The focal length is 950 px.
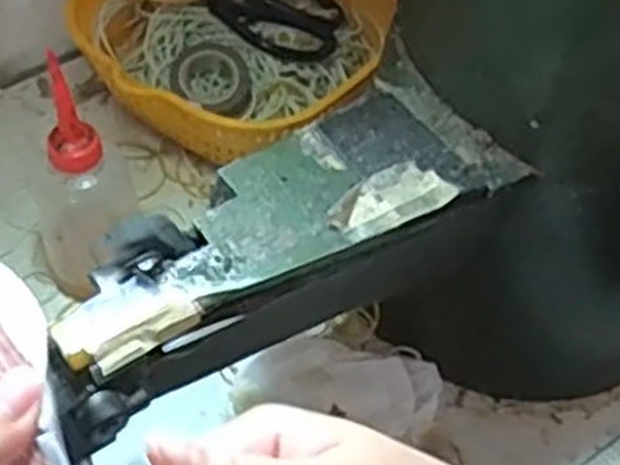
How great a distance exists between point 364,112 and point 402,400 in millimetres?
192

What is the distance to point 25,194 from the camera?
63.4 cm

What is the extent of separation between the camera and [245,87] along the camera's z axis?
65.5cm

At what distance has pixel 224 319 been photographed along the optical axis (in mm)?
397

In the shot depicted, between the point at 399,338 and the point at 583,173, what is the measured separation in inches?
7.61

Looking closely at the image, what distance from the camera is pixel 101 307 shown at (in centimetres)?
37.7

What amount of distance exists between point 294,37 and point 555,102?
287 millimetres

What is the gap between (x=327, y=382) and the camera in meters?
0.555

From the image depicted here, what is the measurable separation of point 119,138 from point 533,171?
335 millimetres

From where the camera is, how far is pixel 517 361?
58.3 cm

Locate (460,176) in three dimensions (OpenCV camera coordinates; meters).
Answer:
(0.068, -0.025, 0.440)

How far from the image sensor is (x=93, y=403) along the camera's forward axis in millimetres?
370

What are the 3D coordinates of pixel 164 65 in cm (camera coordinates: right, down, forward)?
(-10.0, -11.4, 65.2)

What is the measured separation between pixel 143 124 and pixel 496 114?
0.308 m

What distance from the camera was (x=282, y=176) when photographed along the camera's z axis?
0.430 metres

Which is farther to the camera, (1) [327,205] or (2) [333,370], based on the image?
(2) [333,370]

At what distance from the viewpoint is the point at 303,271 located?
16.01 inches

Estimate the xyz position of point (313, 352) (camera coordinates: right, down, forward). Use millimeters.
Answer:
(2, 73, 574)

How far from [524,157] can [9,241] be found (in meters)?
0.345
